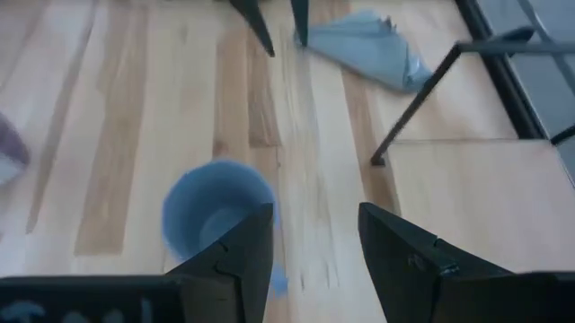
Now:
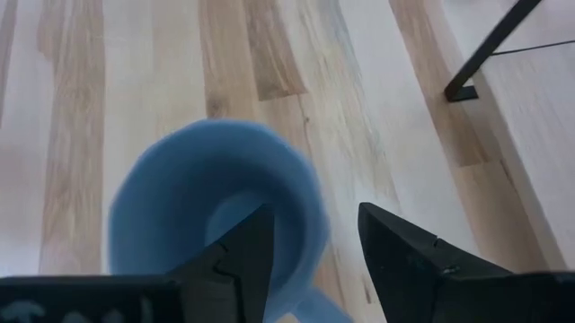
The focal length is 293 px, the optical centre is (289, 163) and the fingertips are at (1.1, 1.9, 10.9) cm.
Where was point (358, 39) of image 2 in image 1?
[320, 114]
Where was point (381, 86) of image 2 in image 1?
[331, 149]
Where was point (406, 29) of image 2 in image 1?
[353, 112]
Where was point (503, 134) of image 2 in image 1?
[394, 195]
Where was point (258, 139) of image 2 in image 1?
[249, 175]
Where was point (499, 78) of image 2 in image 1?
[396, 159]
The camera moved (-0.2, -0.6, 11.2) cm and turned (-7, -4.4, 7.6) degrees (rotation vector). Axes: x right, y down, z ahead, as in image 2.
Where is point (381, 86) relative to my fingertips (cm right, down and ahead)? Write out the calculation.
In image 1: (331, 149)
Lens distortion: small
Corrected for the turn = (331, 149) rotated by (7, 4.4, -7.6) degrees = (350, 105)
Parallax in x = 350 − 381 = -31 px
Pixels from centre = 350 − 289 = 61 px
Depth = (focal length × move right − pixels from centre × move ahead) ÷ parallax = (293 × (-0.2) − 61 × 11.2) ÷ (-31) = (-58.6 − 683.2) ÷ (-31) = -741.8 ÷ (-31) = 23.9 cm
Right of the camera = (x − centre x) × depth ÷ focal length = (381 − 289) × 23.9 ÷ 293 = 7.5 cm
Down from the camera = (y − centre y) × depth ÷ focal length = (86 − 163) × 23.9 ÷ 293 = -6.3 cm
Offset = (right, down, depth) − fingertips = (7.5, -6.3, 23.9) − (1.1, 1.9, 10.9) = (6.4, -8.2, 13.0) cm
Would closing now pinch that exact spot? no
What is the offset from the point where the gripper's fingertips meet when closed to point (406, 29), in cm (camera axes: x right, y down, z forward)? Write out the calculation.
In image 1: (353, 112)
Lens distortion: small
Corrected for the turn = (353, 112) rotated by (7, 4.4, -7.6) degrees = (369, 63)
Parallax in x = 369 − 406 = -37 px
Pixels from centre = 369 − 289 = 80 px
Depth = (focal length × move right − pixels from centre × move ahead) ÷ parallax = (293 × (-0.2) − 80 × 11.2) ÷ (-37) = (-58.6 − 896) ÷ (-37) = -954.6 ÷ (-37) = 25.8 cm
Right of the camera = (x − centre x) × depth ÷ focal length = (406 − 289) × 25.8 ÷ 293 = 10.3 cm
Down from the camera = (y − centre y) × depth ÷ focal length = (29 − 163) × 25.8 ÷ 293 = -11.8 cm
Offset = (right, down, depth) − fingertips = (10.3, -11.8, 25.8) − (1.1, 1.9, 10.9) = (9.2, -13.7, 14.9) cm
Would closing now pinch that exact spot? no
